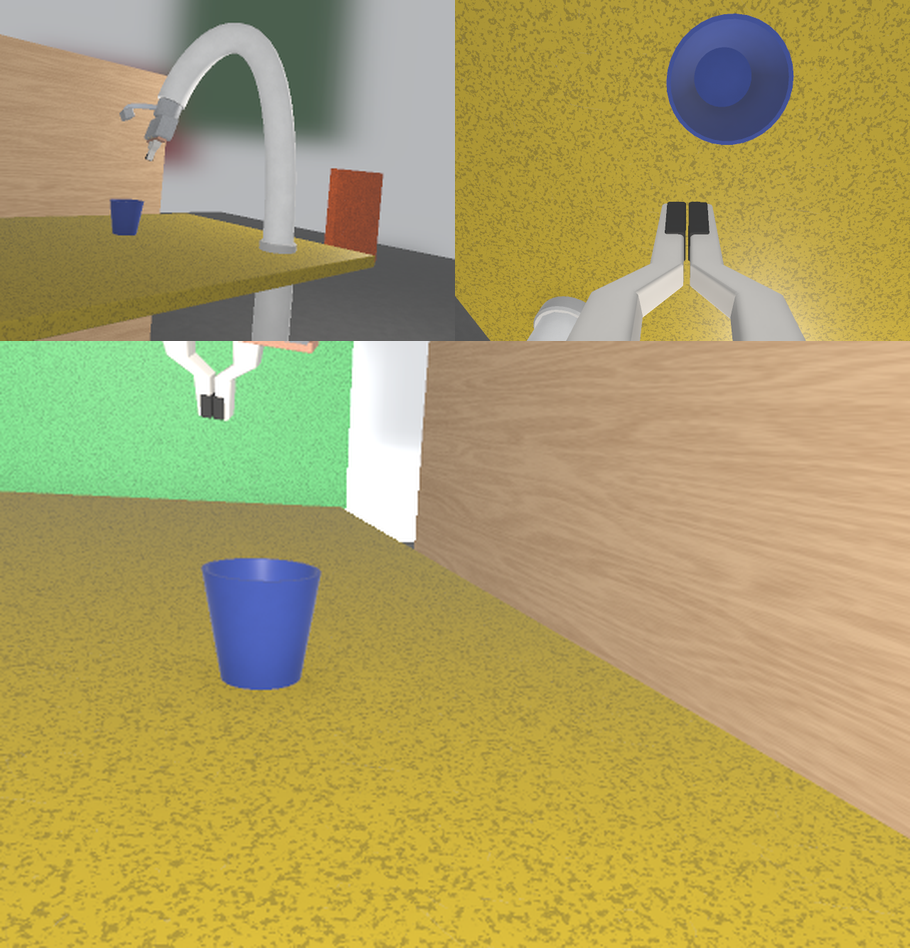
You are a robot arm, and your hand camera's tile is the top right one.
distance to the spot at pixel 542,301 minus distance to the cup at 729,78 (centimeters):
13.0
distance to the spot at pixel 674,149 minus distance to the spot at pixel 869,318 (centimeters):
-6.0
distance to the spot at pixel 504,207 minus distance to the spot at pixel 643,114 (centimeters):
5.6
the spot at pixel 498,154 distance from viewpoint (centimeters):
32.0
